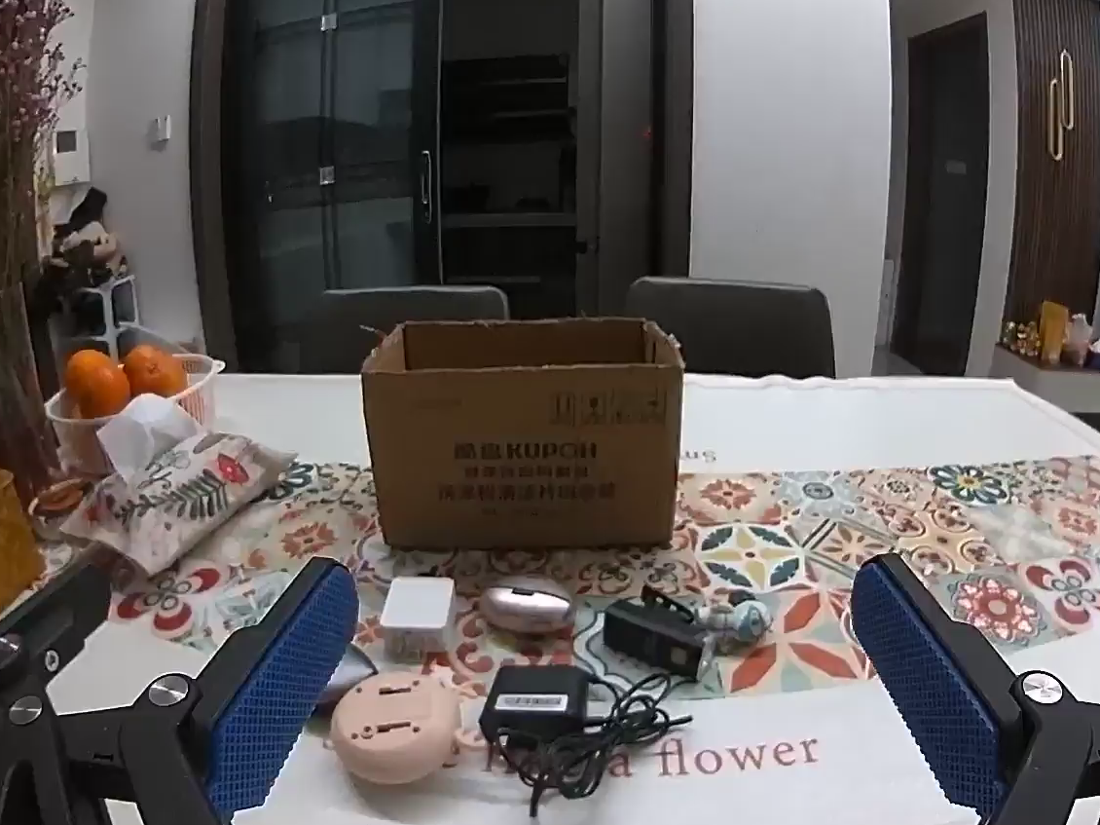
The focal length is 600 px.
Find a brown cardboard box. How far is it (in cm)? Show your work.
Location: (514, 431)
Opposite edges: (368, 435), (678, 431)
Span in pixels = √((678 - 368)² + (435 - 431)²) = 310 px
Actual span ≈ 22.1 cm
Distance = focal length · actual span / span in pixels = 600 · 22.1 / 310 = 42.8 cm
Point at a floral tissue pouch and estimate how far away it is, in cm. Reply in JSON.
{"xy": [205, 480], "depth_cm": 44.0}
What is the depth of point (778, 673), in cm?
32.9
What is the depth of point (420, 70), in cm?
151.9
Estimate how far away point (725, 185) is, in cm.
154.4
